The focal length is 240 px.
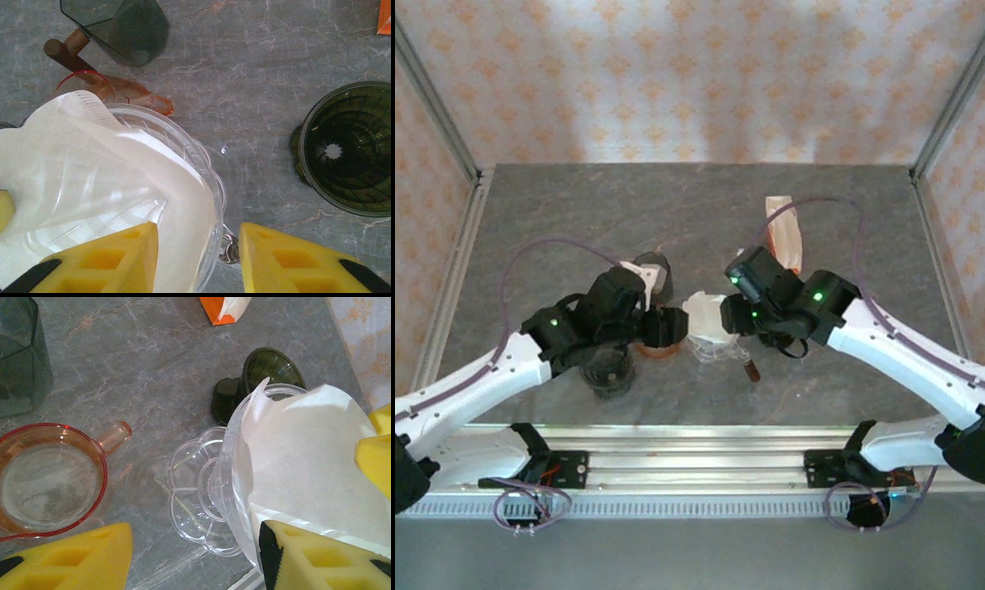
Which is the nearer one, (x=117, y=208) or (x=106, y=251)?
(x=106, y=251)

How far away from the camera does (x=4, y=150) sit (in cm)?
11.2

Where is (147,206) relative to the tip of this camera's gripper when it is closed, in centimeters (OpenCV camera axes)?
(-3.0, 0.1, 4.5)

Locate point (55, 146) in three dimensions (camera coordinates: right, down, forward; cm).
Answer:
(-6.9, 0.1, 11.5)

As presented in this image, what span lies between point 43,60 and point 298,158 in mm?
379

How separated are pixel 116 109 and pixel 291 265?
0.094 meters

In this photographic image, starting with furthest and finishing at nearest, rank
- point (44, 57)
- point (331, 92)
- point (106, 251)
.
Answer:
point (44, 57) → point (331, 92) → point (106, 251)

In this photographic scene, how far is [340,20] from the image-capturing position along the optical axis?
0.271 m

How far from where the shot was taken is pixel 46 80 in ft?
1.138

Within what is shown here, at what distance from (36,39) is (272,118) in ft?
1.184

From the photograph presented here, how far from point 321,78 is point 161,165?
23.8cm

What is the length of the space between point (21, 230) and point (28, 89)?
0.310 meters

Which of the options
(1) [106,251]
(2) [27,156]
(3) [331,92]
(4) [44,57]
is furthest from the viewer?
(4) [44,57]

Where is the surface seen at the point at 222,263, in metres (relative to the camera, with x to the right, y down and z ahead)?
(0.028, 0.141, 0.281)

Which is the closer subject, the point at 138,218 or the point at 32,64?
the point at 138,218

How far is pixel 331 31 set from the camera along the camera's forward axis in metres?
0.272

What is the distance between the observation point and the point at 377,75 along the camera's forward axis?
0.260 meters

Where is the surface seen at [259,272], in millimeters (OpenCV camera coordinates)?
(17, 36, 66)

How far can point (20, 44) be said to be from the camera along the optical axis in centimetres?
36.1

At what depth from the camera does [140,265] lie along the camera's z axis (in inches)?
2.67

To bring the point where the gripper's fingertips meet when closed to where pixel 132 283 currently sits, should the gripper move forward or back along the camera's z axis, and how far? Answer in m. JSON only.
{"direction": "back", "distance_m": 0.032}

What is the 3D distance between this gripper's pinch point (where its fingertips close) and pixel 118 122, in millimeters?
61

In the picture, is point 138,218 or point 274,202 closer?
point 138,218

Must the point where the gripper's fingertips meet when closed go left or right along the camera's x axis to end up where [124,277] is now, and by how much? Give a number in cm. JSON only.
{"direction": "left", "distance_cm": 1.8}

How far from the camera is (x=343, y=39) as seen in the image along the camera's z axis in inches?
10.59

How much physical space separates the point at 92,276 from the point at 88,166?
0.078m

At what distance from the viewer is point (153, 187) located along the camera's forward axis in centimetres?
13.4
